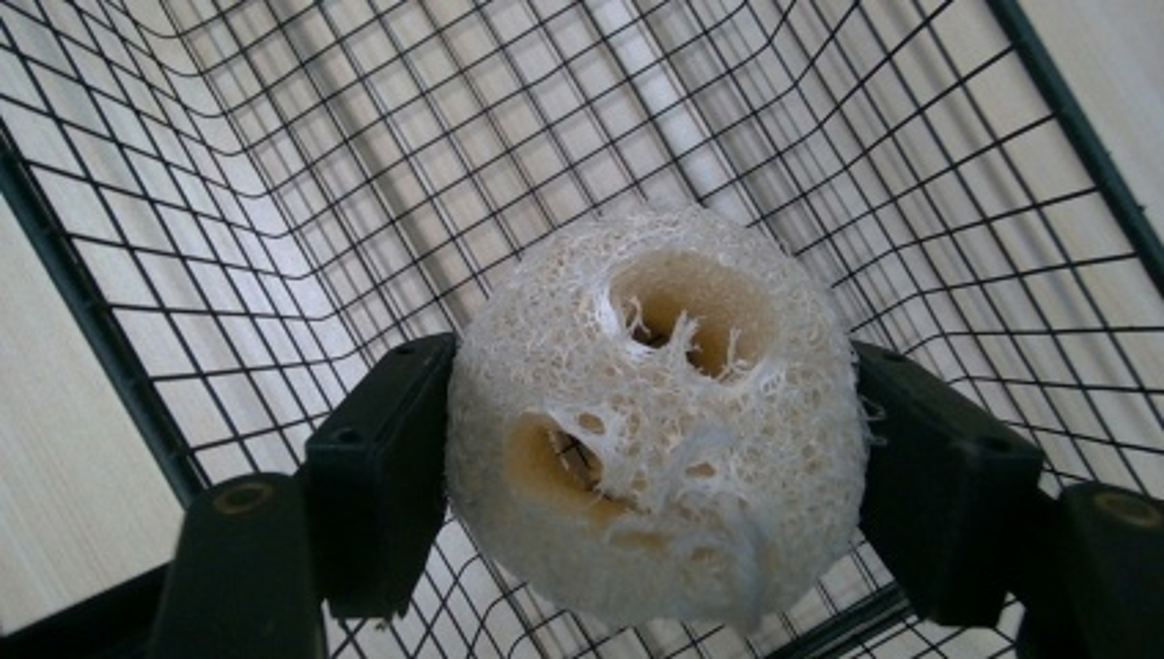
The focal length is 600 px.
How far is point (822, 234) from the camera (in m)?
0.167
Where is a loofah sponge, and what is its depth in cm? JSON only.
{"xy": [657, 465], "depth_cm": 7.3}
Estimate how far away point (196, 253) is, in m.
0.168
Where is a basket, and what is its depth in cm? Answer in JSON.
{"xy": [300, 163], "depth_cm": 16.8}
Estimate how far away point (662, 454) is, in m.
0.073
